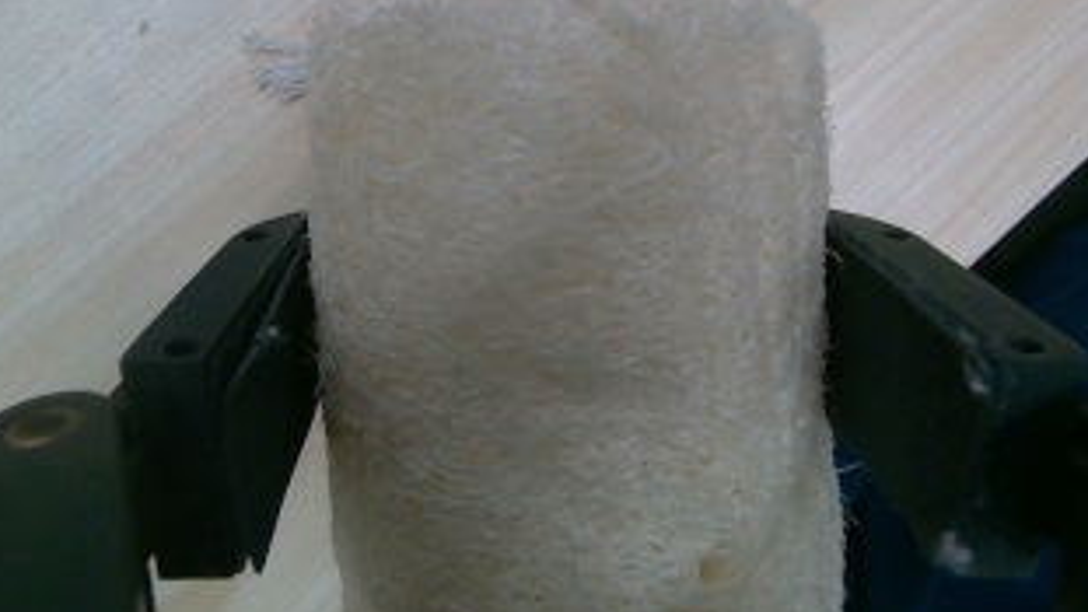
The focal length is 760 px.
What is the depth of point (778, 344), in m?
0.081
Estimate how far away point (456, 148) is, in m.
0.076
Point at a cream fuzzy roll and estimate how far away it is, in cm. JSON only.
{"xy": [564, 319], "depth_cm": 7.6}
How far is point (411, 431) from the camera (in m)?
0.079
